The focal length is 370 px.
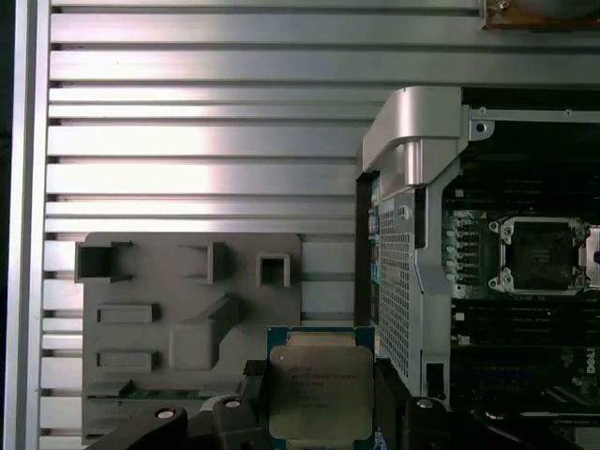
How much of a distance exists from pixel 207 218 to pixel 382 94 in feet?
0.728

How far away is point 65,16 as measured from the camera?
0.389 m

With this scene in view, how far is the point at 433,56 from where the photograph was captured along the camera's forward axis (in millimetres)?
387

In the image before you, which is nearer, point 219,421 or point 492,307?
point 219,421

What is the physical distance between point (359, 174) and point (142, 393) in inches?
11.64

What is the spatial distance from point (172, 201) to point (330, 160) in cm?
16.8

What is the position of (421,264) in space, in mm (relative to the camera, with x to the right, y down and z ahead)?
(74, 22, 223)

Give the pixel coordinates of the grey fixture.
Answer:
(188, 319)

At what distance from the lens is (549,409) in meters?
0.293

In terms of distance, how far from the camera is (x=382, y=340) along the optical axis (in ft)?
1.012

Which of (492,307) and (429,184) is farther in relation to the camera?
(492,307)

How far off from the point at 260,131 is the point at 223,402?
0.314 metres

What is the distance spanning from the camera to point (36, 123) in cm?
38.5

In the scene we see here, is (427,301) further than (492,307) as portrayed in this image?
No

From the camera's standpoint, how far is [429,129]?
0.212 meters

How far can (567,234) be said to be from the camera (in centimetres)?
35.6

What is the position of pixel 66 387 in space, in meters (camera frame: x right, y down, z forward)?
(-0.237, 0.162, 0.376)

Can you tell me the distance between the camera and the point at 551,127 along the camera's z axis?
223 millimetres
